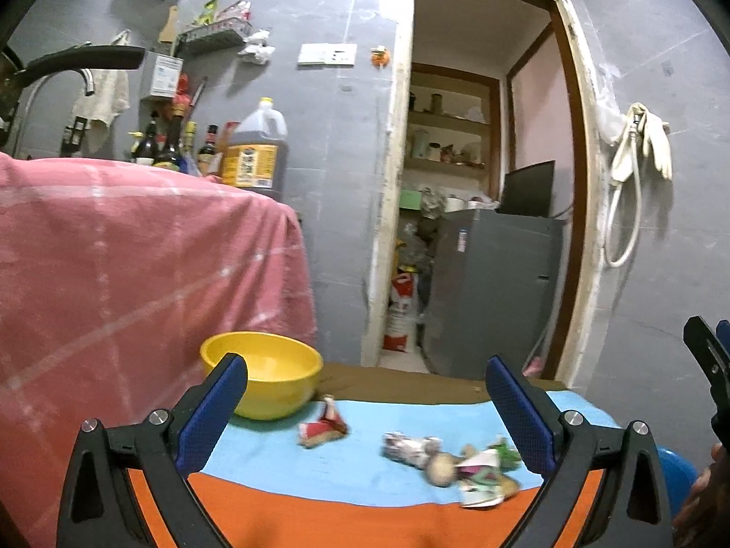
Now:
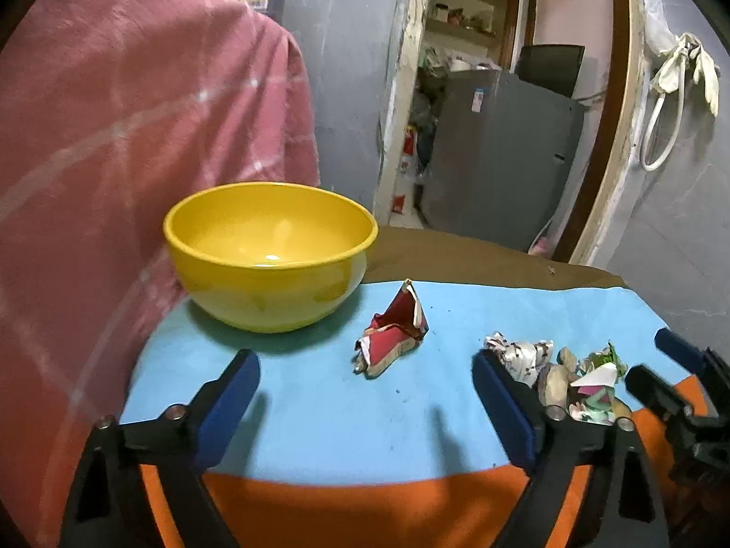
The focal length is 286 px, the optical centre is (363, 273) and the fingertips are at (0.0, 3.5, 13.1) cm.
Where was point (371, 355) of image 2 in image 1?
[306, 434]
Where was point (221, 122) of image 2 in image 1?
[236, 288]
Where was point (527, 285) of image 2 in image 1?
[445, 402]
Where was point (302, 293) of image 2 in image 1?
[270, 397]
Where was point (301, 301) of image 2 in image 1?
[269, 401]
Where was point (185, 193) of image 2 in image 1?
[212, 333]
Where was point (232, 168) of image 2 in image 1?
[243, 318]
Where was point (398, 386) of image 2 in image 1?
[323, 455]
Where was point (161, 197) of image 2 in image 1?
[199, 334]
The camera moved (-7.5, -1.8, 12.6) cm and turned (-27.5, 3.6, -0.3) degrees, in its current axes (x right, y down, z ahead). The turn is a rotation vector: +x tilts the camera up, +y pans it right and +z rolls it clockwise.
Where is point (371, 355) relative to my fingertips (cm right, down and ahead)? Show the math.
Match in image 1: (306, 434)
Lens distortion: too large to triangulate
Depth: about 14.9 cm
Right of the camera = (x - centre x) * depth / focal length = (371 - 363) * 14.9 / 286 = 0.4 cm
Down from the camera = (y - centre y) * depth / focal length = (355 - 273) * 14.9 / 286 = 4.3 cm
Offset = (right, down, depth) - fingertips = (0.4, 4.3, 14.9) - (0.0, 3.5, 13.1) = (0.4, 0.8, 1.8) cm
Is that point where the fingertips would close? no
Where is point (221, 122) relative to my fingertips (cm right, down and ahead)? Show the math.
Match in image 1: (236, 288)
Lens distortion: too large to triangulate
Depth: about 21.4 cm
Right of the camera: about -13.2 cm
Down from the camera: about -14.0 cm
Offset = (right, down, depth) - fingertips = (-13.2, -14.0, 21.4) - (0.0, 3.5, 13.1) = (-13.2, -17.5, 8.3) cm
Is that point where the fingertips would close? no
